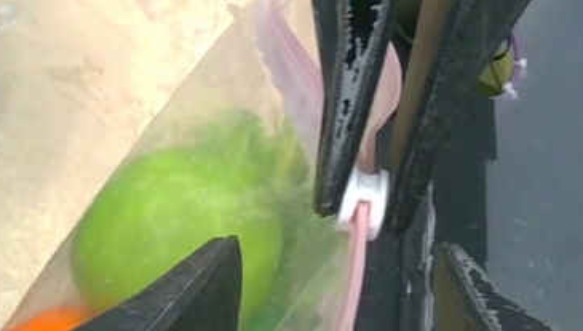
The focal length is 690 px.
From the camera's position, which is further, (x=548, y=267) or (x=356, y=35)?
(x=548, y=267)

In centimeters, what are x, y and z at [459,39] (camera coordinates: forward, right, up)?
(12.3, 3.1, 2.3)

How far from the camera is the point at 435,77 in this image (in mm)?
128

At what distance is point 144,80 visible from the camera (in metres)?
0.495

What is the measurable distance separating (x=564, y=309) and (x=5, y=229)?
1.294 ft

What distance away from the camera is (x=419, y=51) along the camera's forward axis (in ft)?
0.446

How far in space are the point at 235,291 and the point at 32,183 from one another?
0.327m

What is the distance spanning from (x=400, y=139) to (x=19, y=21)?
0.413 meters

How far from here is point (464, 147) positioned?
1.835ft

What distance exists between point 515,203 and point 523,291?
0.076 m

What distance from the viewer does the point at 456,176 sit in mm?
541

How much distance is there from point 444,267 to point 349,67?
0.136 ft

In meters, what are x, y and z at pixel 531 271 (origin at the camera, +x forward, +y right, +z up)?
(0.521, 0.187, -0.082)

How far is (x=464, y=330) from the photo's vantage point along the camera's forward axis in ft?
0.323

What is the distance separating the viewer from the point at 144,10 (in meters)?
0.525

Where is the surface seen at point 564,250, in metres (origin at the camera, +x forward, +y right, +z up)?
(0.544, 0.224, -0.069)

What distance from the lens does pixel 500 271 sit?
511 millimetres

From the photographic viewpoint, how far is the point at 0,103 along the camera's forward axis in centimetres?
45.2

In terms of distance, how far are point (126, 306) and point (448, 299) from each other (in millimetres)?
53
